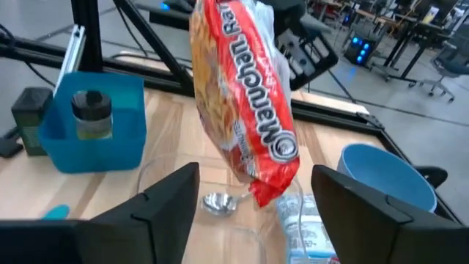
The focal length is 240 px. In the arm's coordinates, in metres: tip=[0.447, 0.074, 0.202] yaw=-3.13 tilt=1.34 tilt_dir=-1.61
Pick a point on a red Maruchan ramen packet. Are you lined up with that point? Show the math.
Red Maruchan ramen packet: pixel (246, 119)
Where the gripper would land, going straight down: (258, 173)
Gap right in the picture ~ -0.010 m
Gap up in the picture ~ 0.011 m
Picture right, in the arm's axes = (cos(yaw), sin(yaw)) = (cos(-3.13), sin(-3.13)) = (-1.000, -0.012)
Picture up, in the arm's axes = (-sin(yaw), cos(yaw)) = (0.012, -1.000)
Move = gap right * picture right + gap up * picture up = -0.010 * (-1.000, -0.012) + 0.011 * (0.012, -1.000) = (0.010, -0.011) m
New position = tip + move = (0.447, 0.074) + (0.010, -0.011) = (0.457, 0.063) m
Distance to move = sqrt(0.010**2 + (-0.011)**2) = 0.015 m
Lined up (within 0.02 m)? 0.015 < 0.02, so yes
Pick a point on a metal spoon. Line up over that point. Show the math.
Metal spoon: pixel (218, 202)
Where the gripper would land, going straight down: (258, 173)
Gap right in the picture ~ 0.009 m (as if seen from straight overhead; perspective puts the point's pixel left of the landing spot)
Gap up in the picture ~ 0.139 m (as if seen from straight overhead; perspective puts the point's pixel below the landing spot)
Picture right, in the arm's axes = (cos(yaw), sin(yaw)) = (cos(-3.13), sin(-3.13)) = (-1.000, -0.012)
Picture up, in the arm's axes = (-sin(yaw), cos(yaw)) = (0.012, -1.000)
Move = gap right * picture right + gap up * picture up = 0.009 * (-1.000, -0.012) + 0.139 * (0.012, -1.000) = (-0.007, -0.139) m
New position = tip + move = (0.447, 0.074) + (-0.007, -0.139) = (0.440, -0.065) m
Distance to move = sqrt((-0.007)**2 + (-0.139)**2) = 0.139 m
Lined up already (within 0.02 m)? 0.139 >= 0.02, so no
